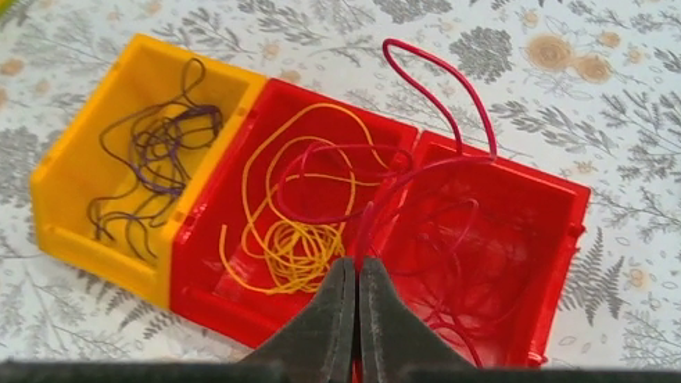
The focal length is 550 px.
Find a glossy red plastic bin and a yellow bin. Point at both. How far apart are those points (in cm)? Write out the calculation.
Glossy red plastic bin: pixel (479, 269), depth ≈ 41.5 cm
Yellow bin: pixel (78, 174), depth ≈ 41.1 cm
Offset across the image ≈ 31.3 cm
Depth offset = 41.5 - 41.1 = 0.4 cm
Distance = √(offset across the image² + depth offset²) = √(31.3² + 0.4²) = 31.3 cm
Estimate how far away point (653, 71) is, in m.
0.479
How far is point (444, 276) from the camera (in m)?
0.415
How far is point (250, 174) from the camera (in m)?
0.409
